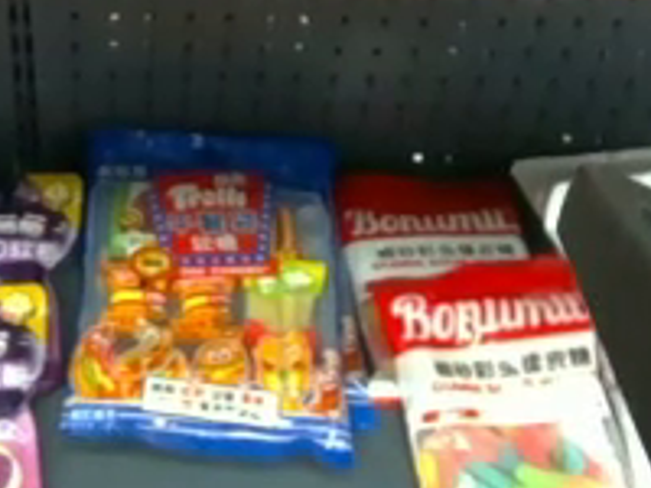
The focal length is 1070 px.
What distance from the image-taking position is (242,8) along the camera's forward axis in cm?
67.9

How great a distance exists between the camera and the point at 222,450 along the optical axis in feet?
1.956

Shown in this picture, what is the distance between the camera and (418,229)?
727mm

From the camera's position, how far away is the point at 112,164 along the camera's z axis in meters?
0.699

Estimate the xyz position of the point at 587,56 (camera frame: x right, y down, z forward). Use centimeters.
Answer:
(16.1, -12.0, 74.5)

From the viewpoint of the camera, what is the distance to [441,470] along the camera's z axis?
0.618 m

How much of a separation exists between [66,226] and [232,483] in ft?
0.667

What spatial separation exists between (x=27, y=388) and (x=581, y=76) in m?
0.416

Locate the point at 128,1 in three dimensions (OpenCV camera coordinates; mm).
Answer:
(-124, -152, 660)

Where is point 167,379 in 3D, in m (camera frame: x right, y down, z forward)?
(-0.090, 0.077, 0.599)

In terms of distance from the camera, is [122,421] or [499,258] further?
[499,258]

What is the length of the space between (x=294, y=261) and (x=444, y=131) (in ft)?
0.547

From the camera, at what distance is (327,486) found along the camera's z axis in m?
0.605

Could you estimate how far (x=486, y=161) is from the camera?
2.611ft

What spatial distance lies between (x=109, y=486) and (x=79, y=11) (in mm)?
296

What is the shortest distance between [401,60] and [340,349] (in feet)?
0.663

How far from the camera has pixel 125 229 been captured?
0.661m

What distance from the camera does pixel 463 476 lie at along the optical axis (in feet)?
2.025

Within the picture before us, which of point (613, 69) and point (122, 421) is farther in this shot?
point (613, 69)

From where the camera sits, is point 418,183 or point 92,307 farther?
point 418,183

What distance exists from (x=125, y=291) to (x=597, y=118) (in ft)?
1.159
